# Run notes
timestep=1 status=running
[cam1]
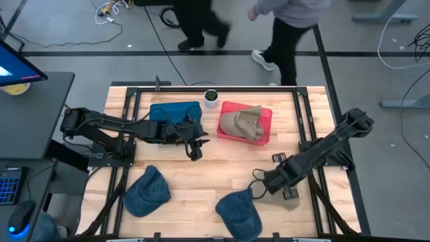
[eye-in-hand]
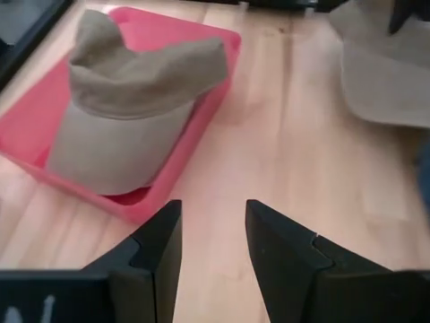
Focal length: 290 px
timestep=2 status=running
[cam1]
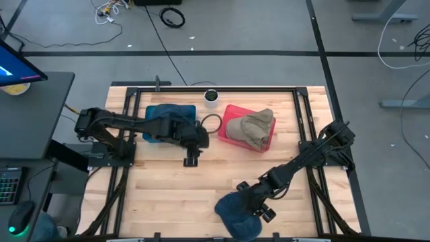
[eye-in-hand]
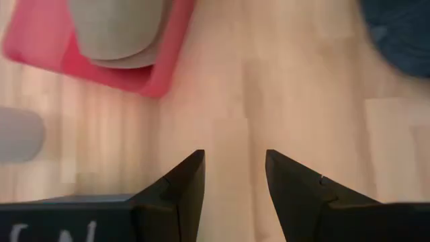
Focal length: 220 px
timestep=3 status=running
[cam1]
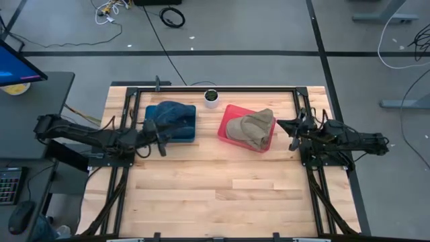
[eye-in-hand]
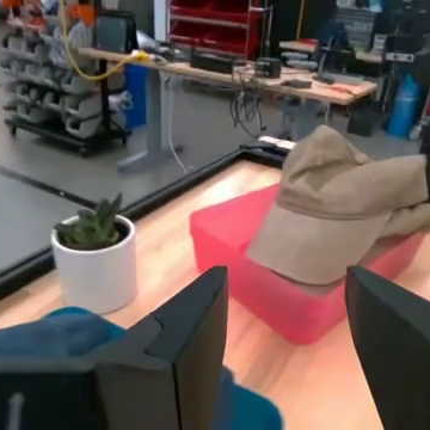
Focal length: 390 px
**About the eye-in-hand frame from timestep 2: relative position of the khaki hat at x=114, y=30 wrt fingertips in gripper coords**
It's 0.122 meters left, 0.070 meters up and 0.160 meters forward.

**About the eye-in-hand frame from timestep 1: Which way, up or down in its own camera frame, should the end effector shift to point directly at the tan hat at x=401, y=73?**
Up, as the camera sees it.

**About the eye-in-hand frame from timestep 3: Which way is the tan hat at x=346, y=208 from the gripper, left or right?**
Right, as far as I can tell.

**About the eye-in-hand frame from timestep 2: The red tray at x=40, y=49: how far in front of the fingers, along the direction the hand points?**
0.213 meters ahead.

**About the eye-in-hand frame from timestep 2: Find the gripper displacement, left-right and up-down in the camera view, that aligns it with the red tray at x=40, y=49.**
0.252 meters left and 0.049 meters up, roughly.

